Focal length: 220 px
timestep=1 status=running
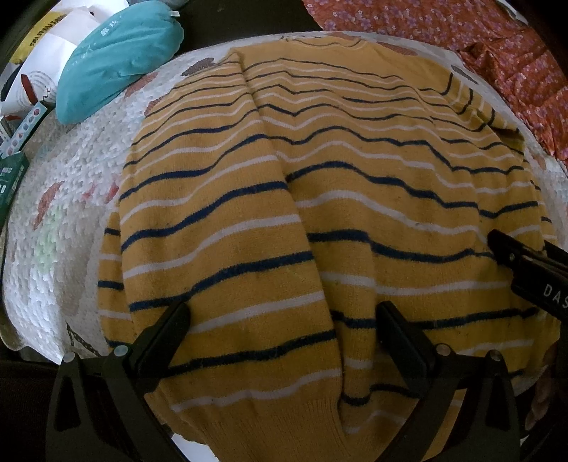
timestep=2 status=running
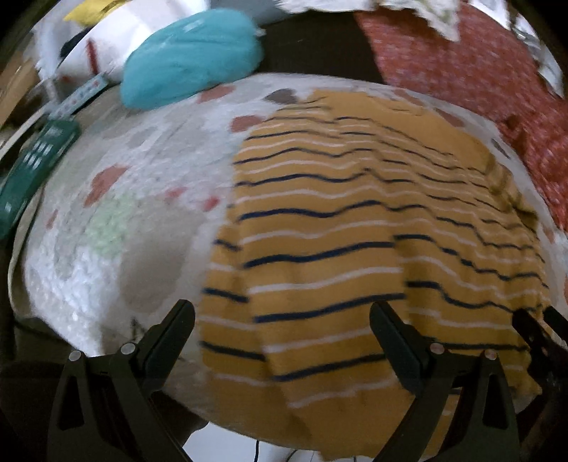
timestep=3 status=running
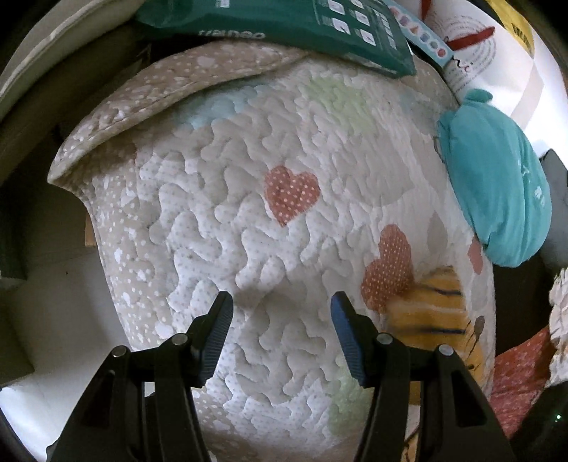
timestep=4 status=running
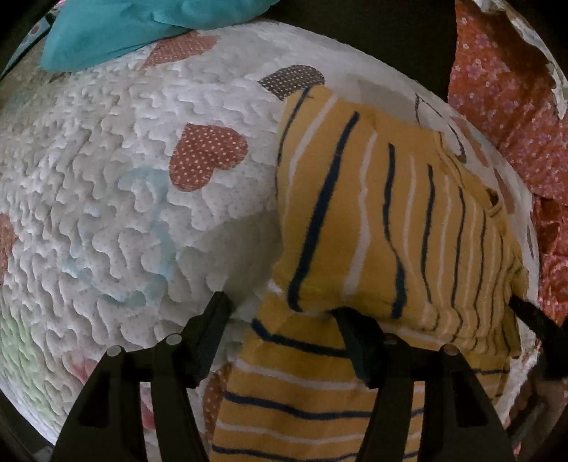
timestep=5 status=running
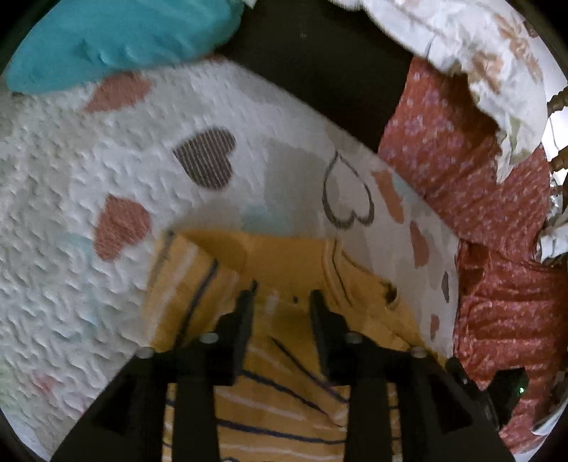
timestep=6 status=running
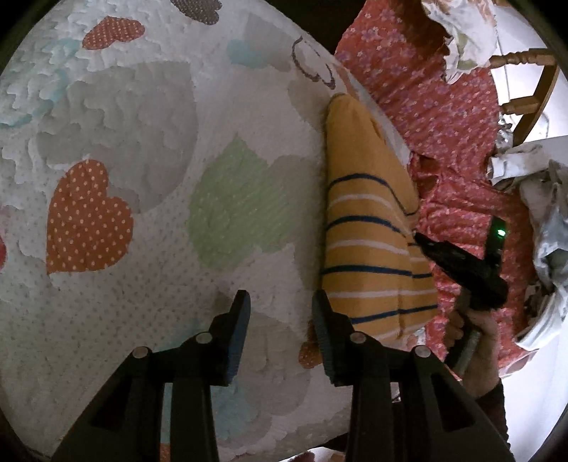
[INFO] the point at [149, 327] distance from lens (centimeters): 9.2
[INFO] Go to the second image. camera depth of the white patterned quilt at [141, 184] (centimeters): 24.1
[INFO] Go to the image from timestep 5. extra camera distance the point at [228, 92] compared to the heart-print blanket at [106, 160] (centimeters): 8.8
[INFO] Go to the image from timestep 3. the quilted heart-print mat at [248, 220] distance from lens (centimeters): 13.8
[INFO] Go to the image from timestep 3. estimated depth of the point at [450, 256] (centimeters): 25.5
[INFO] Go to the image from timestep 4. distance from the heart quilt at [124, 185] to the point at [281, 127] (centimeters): 12.3
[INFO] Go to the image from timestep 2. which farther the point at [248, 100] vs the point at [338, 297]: point at [248, 100]
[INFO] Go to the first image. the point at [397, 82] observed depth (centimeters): 18.4
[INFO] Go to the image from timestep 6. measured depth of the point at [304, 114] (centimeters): 21.3
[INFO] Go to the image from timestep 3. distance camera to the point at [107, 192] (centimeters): 11.2
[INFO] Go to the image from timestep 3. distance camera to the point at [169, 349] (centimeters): 6.6
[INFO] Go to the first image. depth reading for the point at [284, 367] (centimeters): 8.4
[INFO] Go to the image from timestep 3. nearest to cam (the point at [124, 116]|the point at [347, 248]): point at [124, 116]
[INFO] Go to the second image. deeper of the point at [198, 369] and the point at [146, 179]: point at [146, 179]
